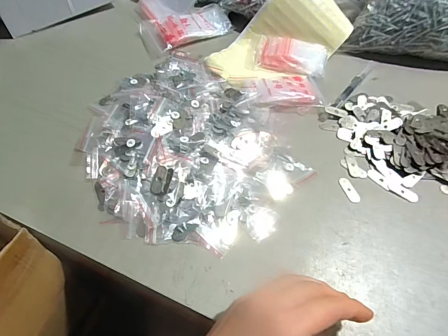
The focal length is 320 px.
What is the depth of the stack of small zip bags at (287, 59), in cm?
47.7
